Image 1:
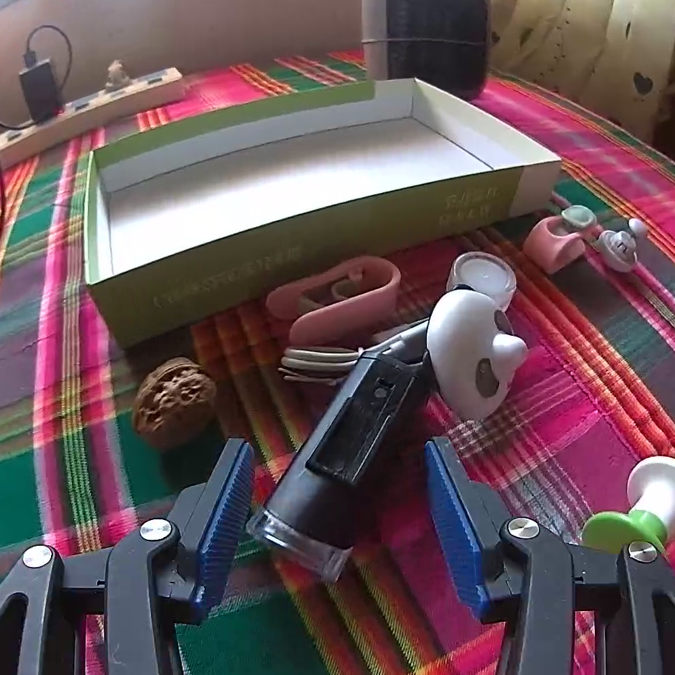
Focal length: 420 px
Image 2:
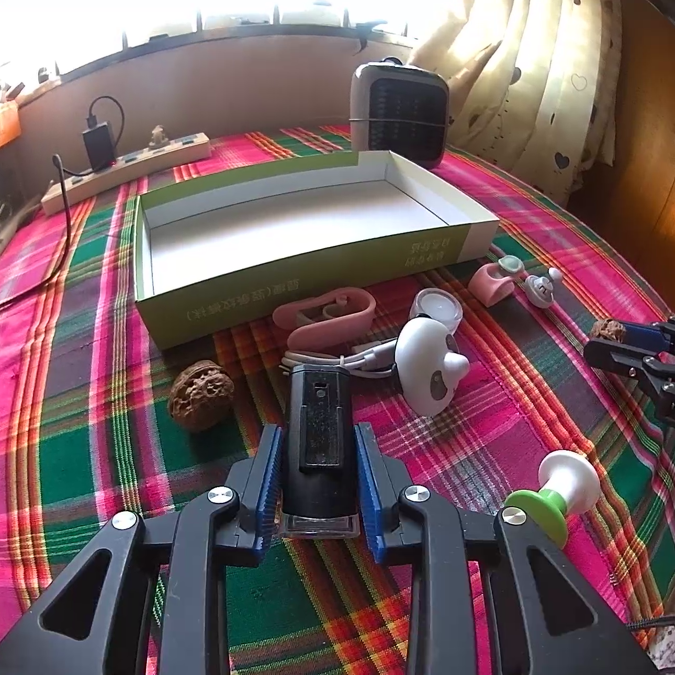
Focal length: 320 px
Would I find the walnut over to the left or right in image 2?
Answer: Left
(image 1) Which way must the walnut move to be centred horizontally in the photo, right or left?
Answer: Right
